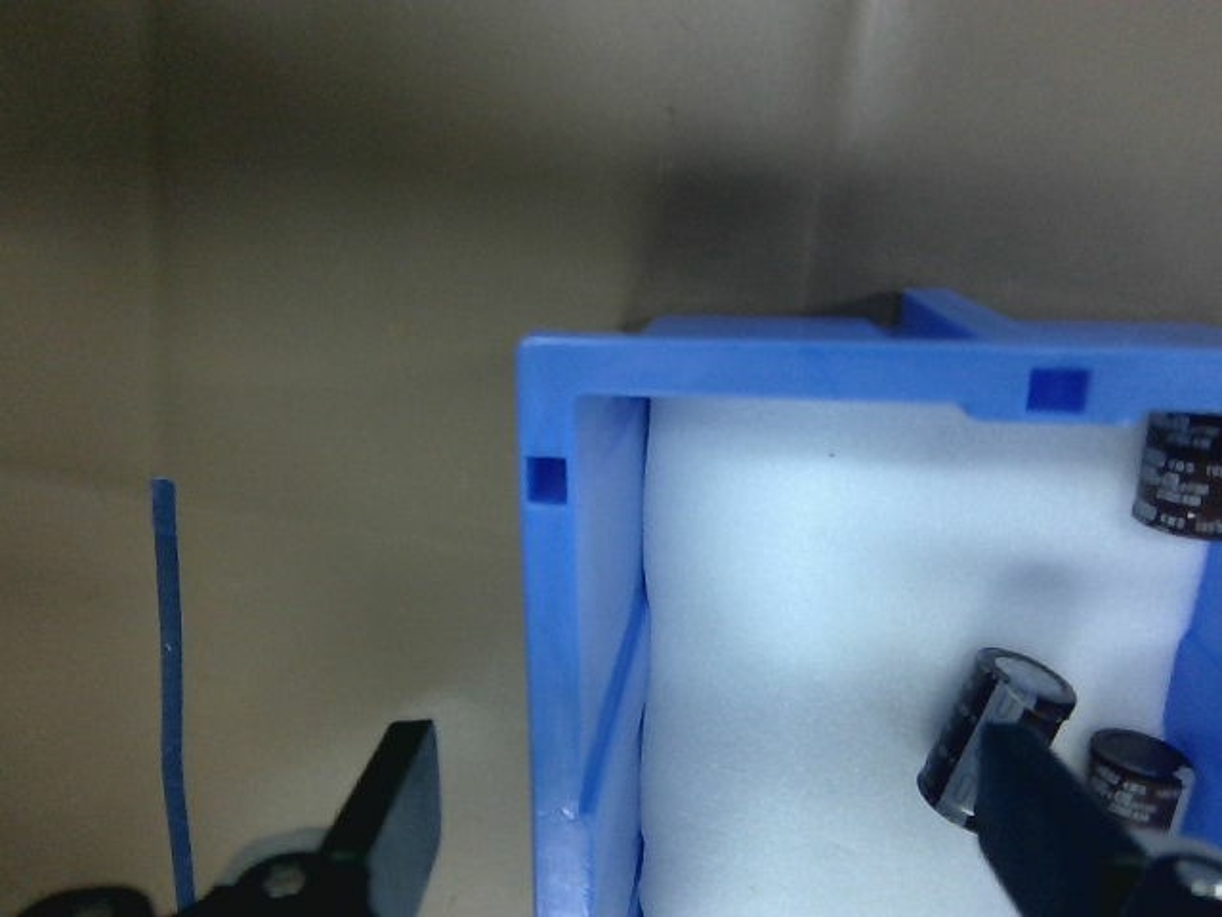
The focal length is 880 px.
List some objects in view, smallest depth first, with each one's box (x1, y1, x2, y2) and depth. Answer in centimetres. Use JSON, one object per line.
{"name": "blue plastic bin", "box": [519, 290, 1222, 917], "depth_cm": 17.9}
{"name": "black cylindrical can", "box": [1132, 413, 1222, 541], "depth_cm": 24.7}
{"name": "black cylindrical can", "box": [1086, 730, 1193, 831], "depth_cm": 26.4}
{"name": "black cylindrical can", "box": [918, 648, 1077, 829], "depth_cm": 26.6}
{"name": "blue tape strip", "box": [151, 478, 195, 909], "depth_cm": 34.4}

